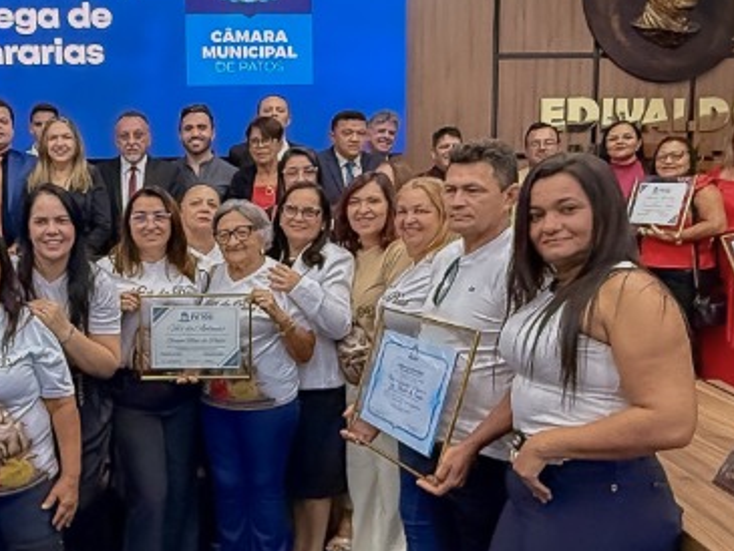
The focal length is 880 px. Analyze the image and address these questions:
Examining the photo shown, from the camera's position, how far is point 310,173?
3.69 meters

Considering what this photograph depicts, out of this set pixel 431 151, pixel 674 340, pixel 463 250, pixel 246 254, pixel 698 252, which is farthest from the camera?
pixel 431 151

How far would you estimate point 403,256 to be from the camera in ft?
10.1

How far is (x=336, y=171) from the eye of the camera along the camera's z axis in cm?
480

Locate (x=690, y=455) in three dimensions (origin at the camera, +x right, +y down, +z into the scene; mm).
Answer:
(837, 486, 2541)

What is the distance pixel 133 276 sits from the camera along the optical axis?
9.44 feet

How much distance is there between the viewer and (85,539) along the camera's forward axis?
2.97 m

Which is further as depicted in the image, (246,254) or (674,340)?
(246,254)

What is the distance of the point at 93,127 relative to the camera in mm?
5910

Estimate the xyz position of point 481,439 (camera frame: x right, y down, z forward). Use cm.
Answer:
(26, 39, 217)

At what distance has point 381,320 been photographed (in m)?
2.56

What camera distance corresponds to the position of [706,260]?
17.3 ft

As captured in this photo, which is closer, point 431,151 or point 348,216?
point 348,216

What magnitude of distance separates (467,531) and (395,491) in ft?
2.72

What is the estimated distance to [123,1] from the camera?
5.88 metres

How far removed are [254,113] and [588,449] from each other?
4792 millimetres

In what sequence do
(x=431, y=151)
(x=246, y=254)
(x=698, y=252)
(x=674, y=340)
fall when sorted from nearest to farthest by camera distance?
(x=674, y=340), (x=246, y=254), (x=698, y=252), (x=431, y=151)

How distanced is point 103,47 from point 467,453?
462cm

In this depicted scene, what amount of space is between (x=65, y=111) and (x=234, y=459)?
3645mm

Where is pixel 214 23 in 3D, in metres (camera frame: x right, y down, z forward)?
(-1.05, -1.71, 6.05)

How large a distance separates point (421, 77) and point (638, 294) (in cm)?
531

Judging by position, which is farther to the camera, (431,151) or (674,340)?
(431,151)

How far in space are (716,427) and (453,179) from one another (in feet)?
4.03
